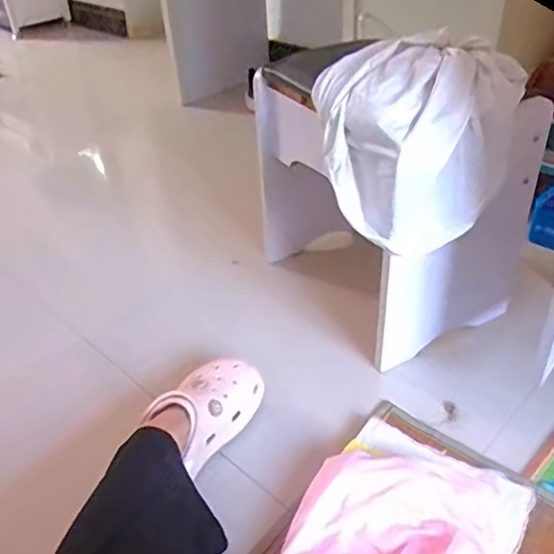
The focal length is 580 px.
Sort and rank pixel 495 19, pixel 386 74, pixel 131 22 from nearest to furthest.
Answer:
pixel 386 74 → pixel 495 19 → pixel 131 22

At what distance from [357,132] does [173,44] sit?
1.135 m

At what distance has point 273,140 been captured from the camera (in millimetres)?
949

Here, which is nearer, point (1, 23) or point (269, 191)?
point (269, 191)

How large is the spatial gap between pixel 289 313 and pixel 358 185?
49.4 centimetres

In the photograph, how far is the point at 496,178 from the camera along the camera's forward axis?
2.434ft

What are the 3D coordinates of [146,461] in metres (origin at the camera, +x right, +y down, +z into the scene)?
(-0.146, 0.206, 0.654)

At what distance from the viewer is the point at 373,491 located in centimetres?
66.4

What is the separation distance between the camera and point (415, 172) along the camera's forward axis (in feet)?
2.243

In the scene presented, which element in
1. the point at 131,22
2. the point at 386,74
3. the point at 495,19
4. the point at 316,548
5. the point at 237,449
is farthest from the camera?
the point at 131,22

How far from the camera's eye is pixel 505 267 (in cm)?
86.6

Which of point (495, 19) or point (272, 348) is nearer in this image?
point (495, 19)

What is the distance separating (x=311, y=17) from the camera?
6.009ft

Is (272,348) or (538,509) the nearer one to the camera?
(538,509)

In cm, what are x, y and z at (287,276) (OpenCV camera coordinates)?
(2.1, -0.1, 118.0)

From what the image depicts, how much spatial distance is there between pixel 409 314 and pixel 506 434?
20.2 cm

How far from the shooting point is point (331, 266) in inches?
45.69

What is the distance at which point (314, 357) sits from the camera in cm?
120.3

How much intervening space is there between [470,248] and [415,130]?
0.219 meters

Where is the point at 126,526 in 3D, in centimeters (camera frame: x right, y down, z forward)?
(-12.7, 21.1, 49.4)

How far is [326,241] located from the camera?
114.9 centimetres

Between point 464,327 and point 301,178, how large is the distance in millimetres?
390

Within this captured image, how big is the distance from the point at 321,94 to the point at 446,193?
212 millimetres
